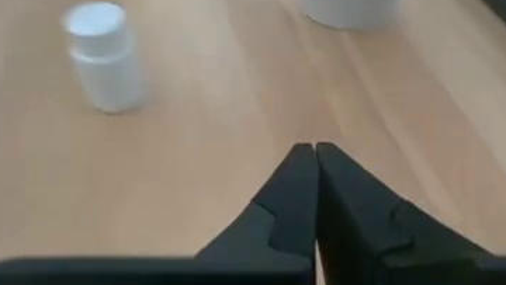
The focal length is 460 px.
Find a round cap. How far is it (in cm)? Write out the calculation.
Position in the image: (96, 18)
Edges: (66, 30), (125, 30)
Size in pixels = 125 - 66 = 59 px
Real size: about 3.5 cm
Depth = focal length * real size / size in pixels = 460 * 3.5 / 59 = 27.3 cm
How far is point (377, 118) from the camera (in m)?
0.328
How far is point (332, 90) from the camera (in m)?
0.346
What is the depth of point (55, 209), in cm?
27.0
